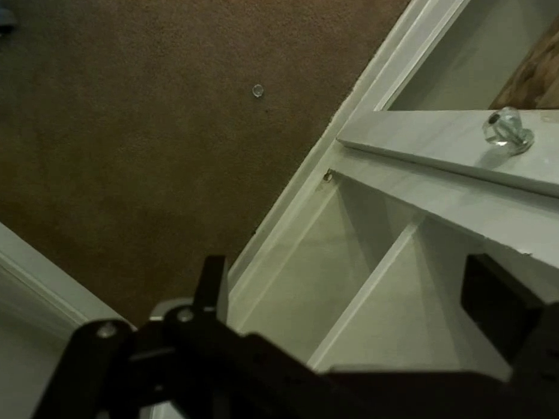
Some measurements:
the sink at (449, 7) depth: Not visible
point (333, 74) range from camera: 82.0cm
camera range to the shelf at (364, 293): 47.8cm
